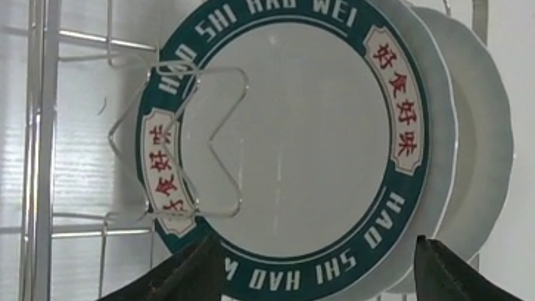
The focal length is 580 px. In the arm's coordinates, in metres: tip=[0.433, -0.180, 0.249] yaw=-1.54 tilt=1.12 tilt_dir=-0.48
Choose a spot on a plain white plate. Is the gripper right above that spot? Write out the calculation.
Plain white plate: at (487, 137)
Where the gripper would land: (28, 222)
Offset right in the image: about 0.185 m
Offset up in the image: about 0.045 m
Image right, in the arm's axes = (cos(yaw), sin(yaw)) = (cos(-1.54), sin(-1.54)) = (0.031, -1.000)
Image up, in the arm's axes = (-sin(yaw), cos(yaw)) = (1.000, 0.031)
Move = offset right * image right + offset up * image up = 0.185 * (0.031, -1.000) + 0.045 * (1.000, 0.031) = (0.051, -0.184) m
New position = tip + move = (0.433, -0.180) + (0.051, -0.184) = (0.484, -0.364) m
Distance to move = sqrt(0.051^2 + (-0.184)^2) = 0.191 m
Lined up (within 0.02 m)? 0.191 >= 0.02, so no
